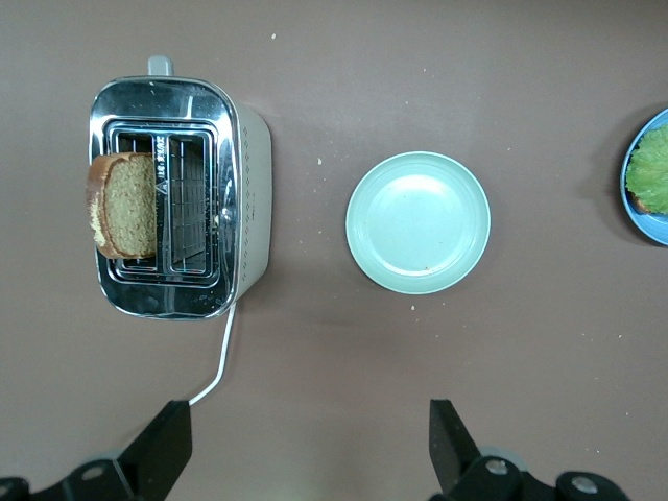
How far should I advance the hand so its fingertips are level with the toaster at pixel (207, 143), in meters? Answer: 0.243
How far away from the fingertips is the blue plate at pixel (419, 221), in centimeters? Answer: 44.3
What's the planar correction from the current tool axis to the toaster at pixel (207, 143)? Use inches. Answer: left by 4.6, then up by 5.9
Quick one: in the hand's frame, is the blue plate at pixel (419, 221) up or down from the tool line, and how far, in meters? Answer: up by 0.073
